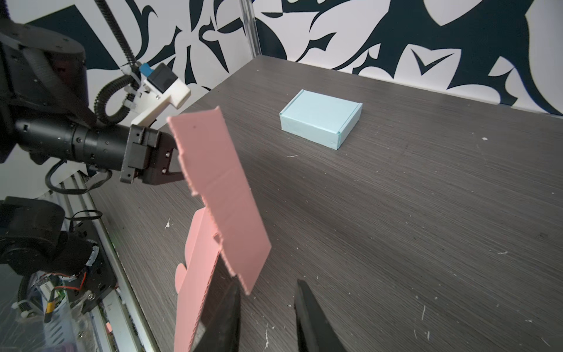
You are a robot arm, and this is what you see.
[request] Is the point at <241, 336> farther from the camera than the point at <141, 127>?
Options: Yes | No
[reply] Yes
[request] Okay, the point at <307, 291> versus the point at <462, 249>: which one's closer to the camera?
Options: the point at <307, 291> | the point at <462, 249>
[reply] the point at <307, 291>
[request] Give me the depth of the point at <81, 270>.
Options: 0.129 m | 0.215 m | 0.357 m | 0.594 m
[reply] 0.357 m
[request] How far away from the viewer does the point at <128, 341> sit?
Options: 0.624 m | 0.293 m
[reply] 0.293 m
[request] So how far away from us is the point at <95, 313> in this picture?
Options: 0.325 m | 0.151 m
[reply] 0.325 m
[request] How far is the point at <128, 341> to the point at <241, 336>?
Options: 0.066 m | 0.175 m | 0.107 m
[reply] 0.175 m
